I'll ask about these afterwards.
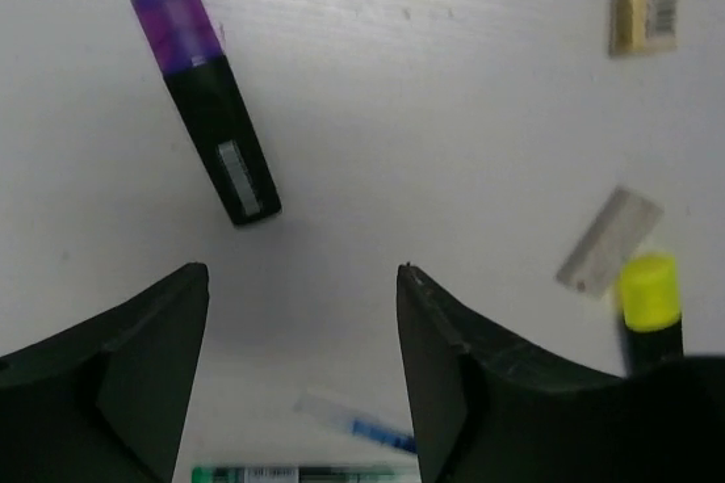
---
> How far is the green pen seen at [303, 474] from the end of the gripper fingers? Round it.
Something like 18 cm.
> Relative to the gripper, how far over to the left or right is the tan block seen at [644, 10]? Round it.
Close to 14 cm right.
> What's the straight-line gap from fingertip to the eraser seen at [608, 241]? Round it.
roughly 18 cm
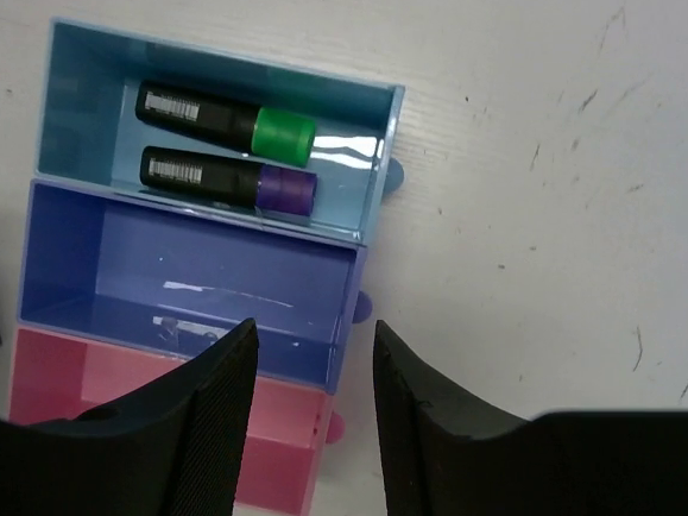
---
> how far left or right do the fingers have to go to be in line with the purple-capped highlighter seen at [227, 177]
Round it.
My estimate is 6 cm left.
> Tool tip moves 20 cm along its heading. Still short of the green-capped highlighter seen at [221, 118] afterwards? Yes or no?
no
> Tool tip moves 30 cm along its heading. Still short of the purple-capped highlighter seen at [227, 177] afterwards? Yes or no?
no
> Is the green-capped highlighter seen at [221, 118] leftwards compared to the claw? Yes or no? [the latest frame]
yes
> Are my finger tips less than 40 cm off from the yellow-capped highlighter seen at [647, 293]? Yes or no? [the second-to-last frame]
yes
